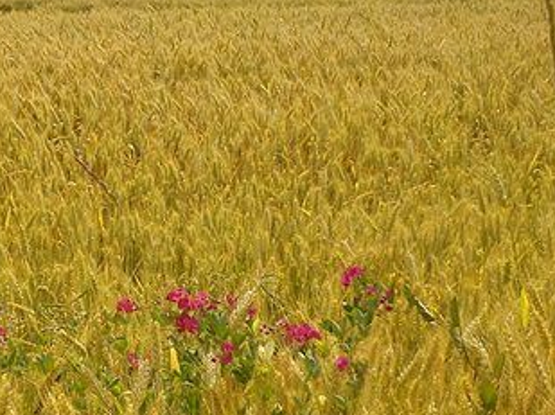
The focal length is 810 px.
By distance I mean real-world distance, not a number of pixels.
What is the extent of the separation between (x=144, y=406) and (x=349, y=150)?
2.00 m

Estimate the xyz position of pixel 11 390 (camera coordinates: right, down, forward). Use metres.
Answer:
(-0.38, 0.26, 1.11)

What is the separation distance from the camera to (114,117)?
11.4 feet

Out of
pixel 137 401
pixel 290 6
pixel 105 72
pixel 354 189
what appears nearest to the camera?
pixel 137 401

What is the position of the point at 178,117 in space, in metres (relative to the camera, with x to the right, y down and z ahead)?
(-0.43, -0.39, 3.49)

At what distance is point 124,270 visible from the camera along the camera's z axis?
6.55 feet

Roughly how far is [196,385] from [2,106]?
247 centimetres

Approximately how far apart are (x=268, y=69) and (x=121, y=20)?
351cm

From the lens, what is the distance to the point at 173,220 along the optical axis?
2125 millimetres

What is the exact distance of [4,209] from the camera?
2318 millimetres

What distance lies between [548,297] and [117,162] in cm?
165

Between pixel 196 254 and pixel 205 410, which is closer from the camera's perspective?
pixel 205 410

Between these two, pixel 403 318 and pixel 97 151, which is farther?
pixel 97 151

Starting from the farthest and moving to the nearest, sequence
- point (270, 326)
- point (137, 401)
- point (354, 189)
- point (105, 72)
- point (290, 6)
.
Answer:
point (290, 6) → point (105, 72) → point (354, 189) → point (270, 326) → point (137, 401)

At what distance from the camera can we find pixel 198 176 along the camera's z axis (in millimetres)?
2615

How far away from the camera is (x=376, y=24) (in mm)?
7412

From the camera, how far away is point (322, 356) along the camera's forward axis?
144cm

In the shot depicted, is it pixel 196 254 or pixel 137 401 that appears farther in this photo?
pixel 196 254

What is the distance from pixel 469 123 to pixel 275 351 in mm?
2292

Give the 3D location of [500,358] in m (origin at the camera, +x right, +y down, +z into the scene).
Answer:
(0.36, 0.25, 1.35)

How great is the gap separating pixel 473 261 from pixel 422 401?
0.74 metres

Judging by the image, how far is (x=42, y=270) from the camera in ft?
6.03

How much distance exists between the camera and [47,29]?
6.66 meters
